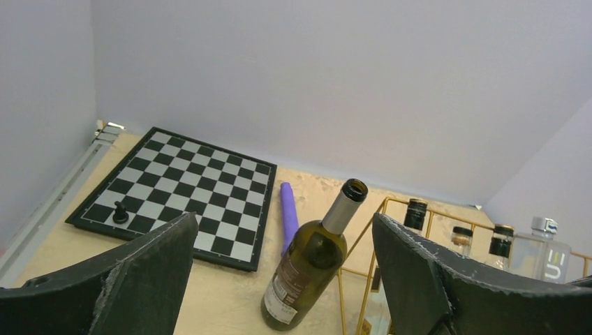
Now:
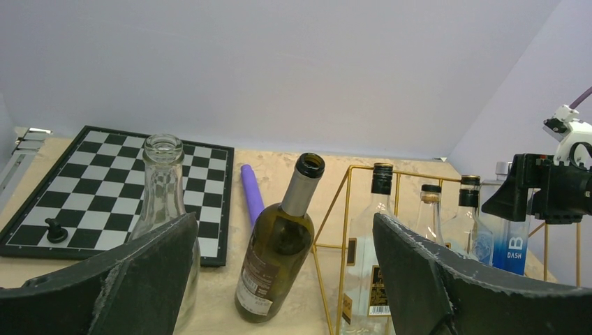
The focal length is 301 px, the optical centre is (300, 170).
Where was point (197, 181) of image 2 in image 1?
[240, 190]
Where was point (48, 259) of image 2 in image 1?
[110, 237]
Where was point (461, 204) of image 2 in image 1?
[491, 251]
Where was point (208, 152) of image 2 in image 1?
[253, 165]
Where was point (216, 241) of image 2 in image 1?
[250, 247]
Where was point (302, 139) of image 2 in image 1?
[340, 167]
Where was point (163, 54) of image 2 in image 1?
[231, 74]
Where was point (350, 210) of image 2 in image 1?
hidden
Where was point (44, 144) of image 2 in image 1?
[118, 138]
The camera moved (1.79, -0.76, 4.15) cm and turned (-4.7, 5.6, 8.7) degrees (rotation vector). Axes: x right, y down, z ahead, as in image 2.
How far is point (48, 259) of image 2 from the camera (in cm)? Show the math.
Match in image 1: (110, 237)
Lens distortion: small
Without the rotation = (110, 237) rotated by (4.7, -5.6, -8.7) degrees = (82, 247)
Shift in x = 82 - 48 = 34 px
Pixels from centre = 82 - 300 = -218 px
Depth = (focal length × move right - pixels from centre × move ahead) / shift = (301 × 1.79 - (-218) × 4.15) / 34 = (538.79 - (-904.7)) / 34 = 1443.49 / 34 = 42.5 cm
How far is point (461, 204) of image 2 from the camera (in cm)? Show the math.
Match in image 1: (491, 251)
Lens distortion: small
Without the rotation = (491, 251) rotated by (4.7, -5.6, -8.7) degrees = (457, 196)
Shift in y = 196 - 204 = -8 px, too small to triangulate
Depth ≈ 49.7 cm
